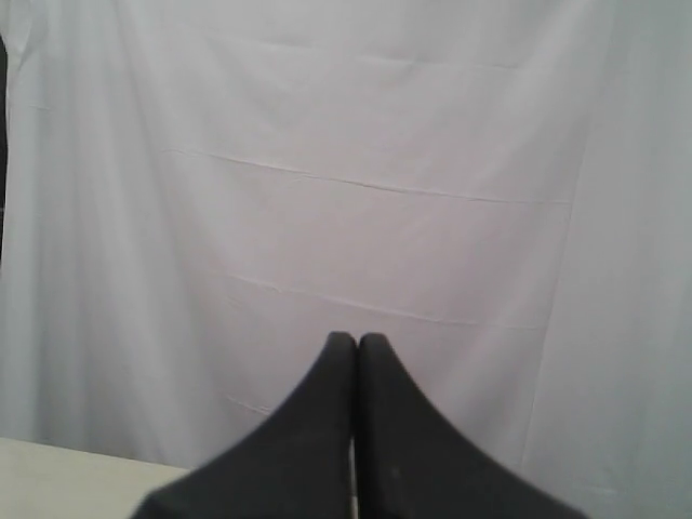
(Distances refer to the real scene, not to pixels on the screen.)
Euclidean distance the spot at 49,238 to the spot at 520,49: 105.6cm
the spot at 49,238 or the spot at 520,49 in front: the spot at 520,49
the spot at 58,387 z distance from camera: 126.0cm
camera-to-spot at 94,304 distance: 120.5cm
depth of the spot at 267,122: 105.3cm
